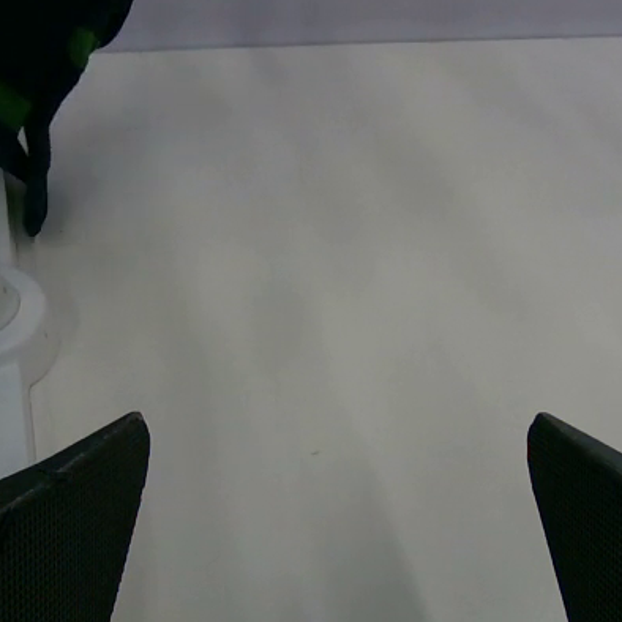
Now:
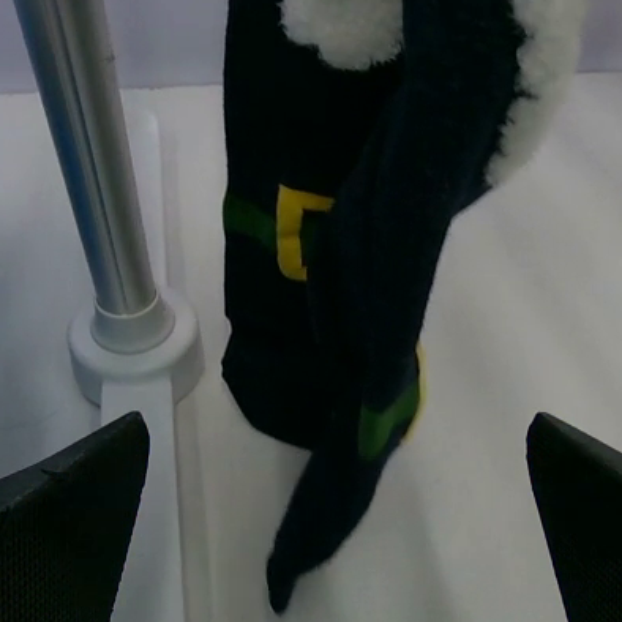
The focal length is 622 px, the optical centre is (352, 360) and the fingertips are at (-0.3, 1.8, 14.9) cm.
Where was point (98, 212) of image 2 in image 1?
out of view
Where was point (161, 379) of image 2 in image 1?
[9, 363]
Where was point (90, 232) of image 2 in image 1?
out of view
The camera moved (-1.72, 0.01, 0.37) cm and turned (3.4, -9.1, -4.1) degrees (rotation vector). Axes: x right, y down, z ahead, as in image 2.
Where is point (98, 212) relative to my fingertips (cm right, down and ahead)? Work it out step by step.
In image 1: out of view, so can't triangulate
Depth by eye ≈ 21.2 cm
Right of the camera = (x - centre x) · depth / focal length = (98 - 352) · 21.2 / 622 = -8.7 cm
Down from the camera = (y - centre y) · depth / focal length = (212 - 360) · 21.2 / 622 = -5.0 cm
Offset = (right, down, depth) - fingertips = (-8.7, -5.0, 21.2) - (-0.3, 1.8, 14.9) = (-8.4, -6.8, 6.3) cm
Would the fingertips close on that exact spot? no
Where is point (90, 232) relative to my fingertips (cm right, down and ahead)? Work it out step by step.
In image 1: out of view, so can't triangulate
Depth by eye ≈ 22.1 cm
Right of the camera = (x - centre x) · depth / focal length = (90 - 352) · 22.1 / 622 = -9.3 cm
Down from the camera = (y - centre y) · depth / focal length = (232 - 360) · 22.1 / 622 = -4.5 cm
Offset = (right, down, depth) - fingertips = (-9.3, -4.5, 22.1) - (-0.3, 1.8, 14.9) = (-9.0, -6.3, 7.2) cm
Would the fingertips close on that exact spot? no
